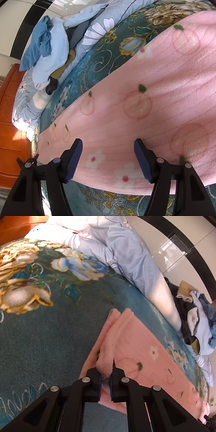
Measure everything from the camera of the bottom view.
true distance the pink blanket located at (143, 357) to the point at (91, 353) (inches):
4.2
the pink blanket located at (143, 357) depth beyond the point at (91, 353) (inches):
1.8
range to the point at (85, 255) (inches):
12.0
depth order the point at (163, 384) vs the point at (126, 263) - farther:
point at (126, 263)
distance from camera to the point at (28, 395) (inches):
2.7
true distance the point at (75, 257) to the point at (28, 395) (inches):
13.9
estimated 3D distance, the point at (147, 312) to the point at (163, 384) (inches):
8.6
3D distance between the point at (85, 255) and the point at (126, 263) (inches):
5.8
